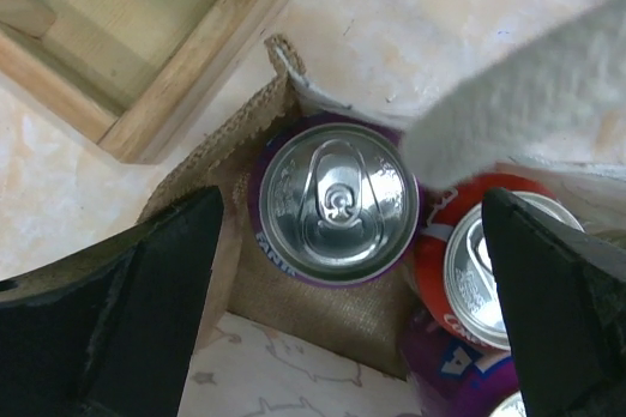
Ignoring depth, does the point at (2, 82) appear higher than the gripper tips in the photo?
Yes.
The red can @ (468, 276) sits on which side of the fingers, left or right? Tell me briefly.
From what I can see, right.
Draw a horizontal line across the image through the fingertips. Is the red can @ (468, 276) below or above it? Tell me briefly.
In the image, the red can @ (468, 276) is below the fingertips.
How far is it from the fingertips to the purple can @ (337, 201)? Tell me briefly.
approx 1.0 centimetres
